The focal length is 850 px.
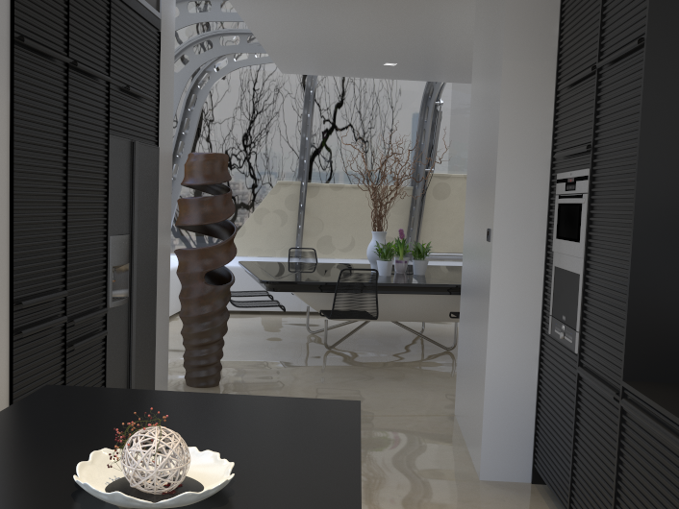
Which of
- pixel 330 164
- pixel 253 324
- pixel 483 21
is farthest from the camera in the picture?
pixel 330 164

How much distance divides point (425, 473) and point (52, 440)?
9.78 feet

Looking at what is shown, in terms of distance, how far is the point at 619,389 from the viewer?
3.22 meters

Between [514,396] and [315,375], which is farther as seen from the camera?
[315,375]

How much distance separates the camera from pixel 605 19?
3.66 metres

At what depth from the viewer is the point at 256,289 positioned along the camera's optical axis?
1097 centimetres

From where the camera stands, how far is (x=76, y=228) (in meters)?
4.12

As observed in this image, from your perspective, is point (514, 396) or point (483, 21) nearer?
point (514, 396)

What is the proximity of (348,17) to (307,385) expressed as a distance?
2909 mm

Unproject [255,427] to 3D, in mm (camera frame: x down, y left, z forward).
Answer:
(468, 227, 2277)

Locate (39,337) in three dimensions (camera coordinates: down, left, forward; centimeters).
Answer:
(37, 133, 371)

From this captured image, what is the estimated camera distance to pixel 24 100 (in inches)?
137

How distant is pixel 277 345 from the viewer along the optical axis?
872cm

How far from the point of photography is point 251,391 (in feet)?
21.5

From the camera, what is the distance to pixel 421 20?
6.71 m

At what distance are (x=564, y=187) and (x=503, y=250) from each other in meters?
0.53

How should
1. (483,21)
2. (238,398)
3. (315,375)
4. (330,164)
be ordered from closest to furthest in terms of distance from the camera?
(238,398) → (483,21) → (315,375) → (330,164)

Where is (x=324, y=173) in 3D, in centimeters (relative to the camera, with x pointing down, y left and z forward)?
(-107, 20, 1130)

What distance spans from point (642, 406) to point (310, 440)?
1.37 meters

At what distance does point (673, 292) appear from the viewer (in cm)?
315

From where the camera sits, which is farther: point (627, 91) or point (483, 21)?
point (483, 21)

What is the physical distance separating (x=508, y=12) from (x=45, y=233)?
257cm

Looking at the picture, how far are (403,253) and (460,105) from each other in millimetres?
2905
